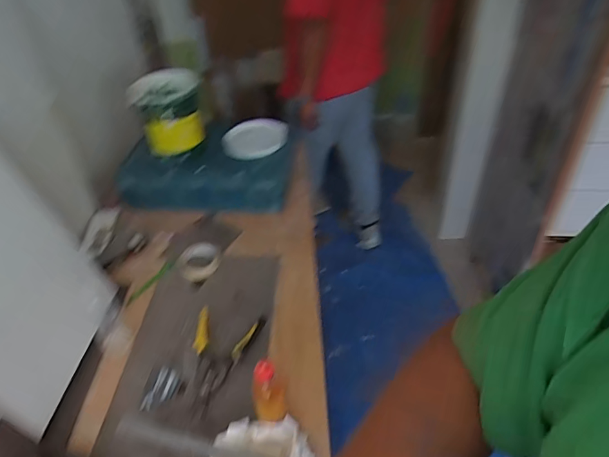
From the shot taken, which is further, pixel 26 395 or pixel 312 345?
pixel 312 345

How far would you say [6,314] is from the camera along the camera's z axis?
29.83 inches

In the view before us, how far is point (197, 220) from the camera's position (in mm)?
1276

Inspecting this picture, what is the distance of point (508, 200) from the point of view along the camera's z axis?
1.31 meters

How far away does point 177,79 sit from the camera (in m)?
1.36

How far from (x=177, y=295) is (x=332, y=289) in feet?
2.99

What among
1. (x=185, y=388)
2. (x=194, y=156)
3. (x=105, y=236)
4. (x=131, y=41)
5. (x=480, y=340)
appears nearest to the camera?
(x=480, y=340)

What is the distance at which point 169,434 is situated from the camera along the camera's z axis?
2.746ft

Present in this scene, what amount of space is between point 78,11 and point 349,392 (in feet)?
4.86

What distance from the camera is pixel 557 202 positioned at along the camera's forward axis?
1287mm

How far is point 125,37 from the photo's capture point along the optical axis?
1592 millimetres

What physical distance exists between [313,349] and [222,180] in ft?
1.90

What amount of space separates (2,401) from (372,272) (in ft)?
4.57

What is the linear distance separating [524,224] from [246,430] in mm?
979

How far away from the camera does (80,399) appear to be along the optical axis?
2.809 ft

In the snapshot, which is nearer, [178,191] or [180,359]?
[180,359]

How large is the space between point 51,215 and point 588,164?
1.27 m

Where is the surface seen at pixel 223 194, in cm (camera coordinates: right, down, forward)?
(-22.9, -9.7, 132.6)

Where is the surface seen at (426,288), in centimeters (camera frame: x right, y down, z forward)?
(49.8, 24.4, 189.9)

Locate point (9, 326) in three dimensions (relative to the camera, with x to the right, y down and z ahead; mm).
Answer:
(-479, 159, 760)

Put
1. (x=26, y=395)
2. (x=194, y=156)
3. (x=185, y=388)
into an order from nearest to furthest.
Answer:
1. (x=26, y=395)
2. (x=185, y=388)
3. (x=194, y=156)

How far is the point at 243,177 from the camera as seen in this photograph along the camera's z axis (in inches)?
51.65

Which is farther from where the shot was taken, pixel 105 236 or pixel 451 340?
pixel 105 236
